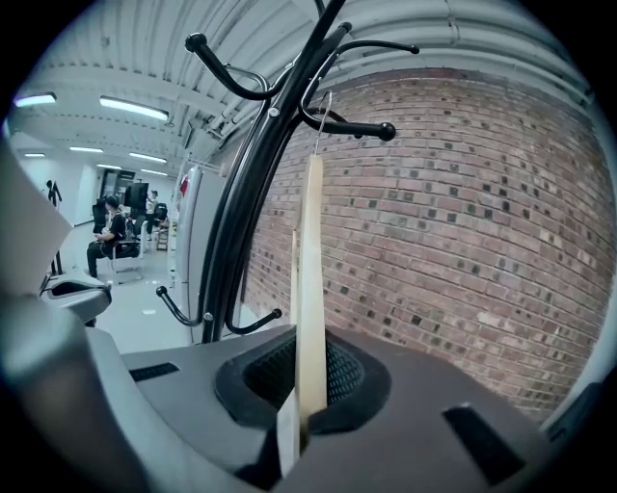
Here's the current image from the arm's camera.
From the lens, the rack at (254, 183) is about 14.1 centimetres away.
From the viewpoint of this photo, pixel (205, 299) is 15.3 centimetres away.
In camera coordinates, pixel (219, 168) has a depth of 182.2 centimetres.
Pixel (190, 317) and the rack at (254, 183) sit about 135.7 centimetres from each other.
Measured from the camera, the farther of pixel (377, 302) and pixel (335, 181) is pixel (335, 181).
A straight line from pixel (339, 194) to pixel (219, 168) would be 203.7 centimetres long.
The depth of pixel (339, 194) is 79.1 centimetres.
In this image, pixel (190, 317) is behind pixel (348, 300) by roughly 19.1 centimetres.
